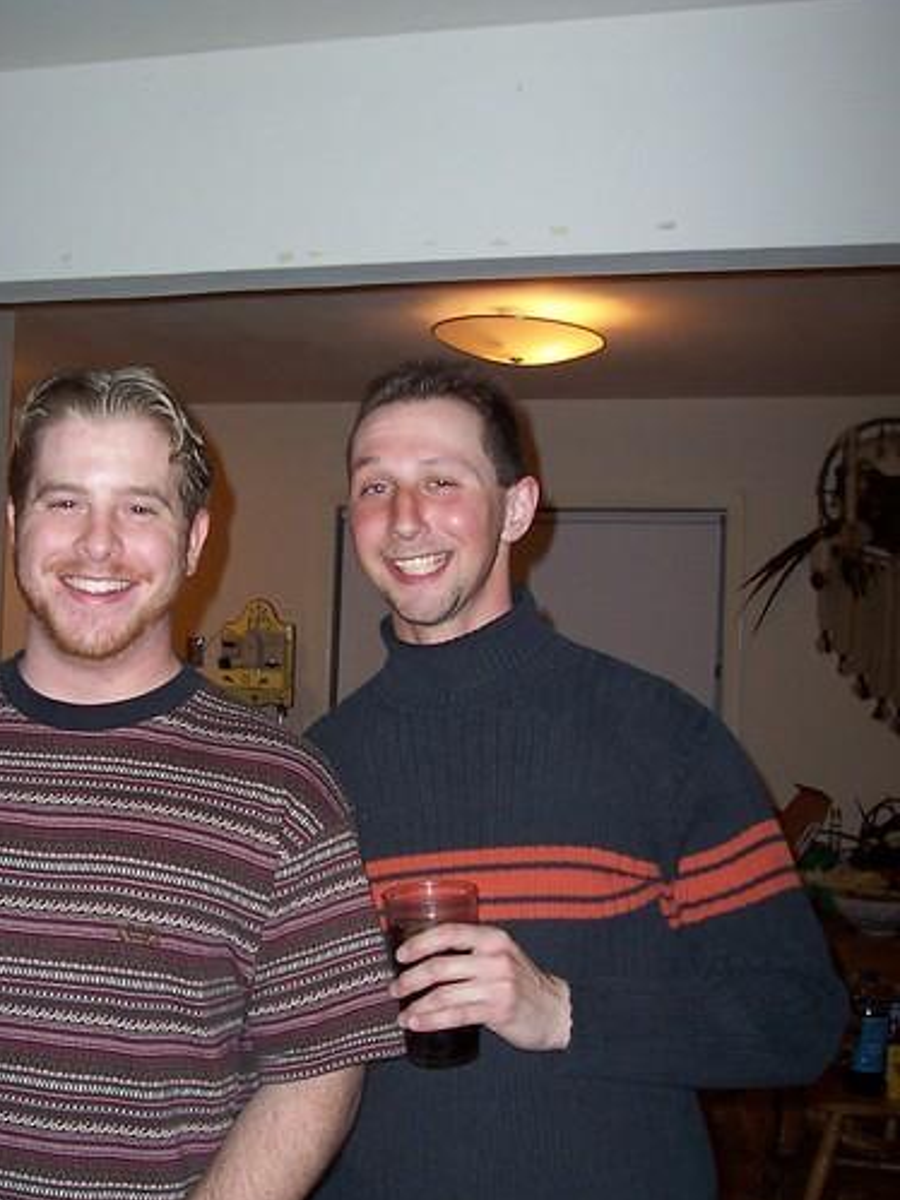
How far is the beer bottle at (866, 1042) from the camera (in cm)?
405.0
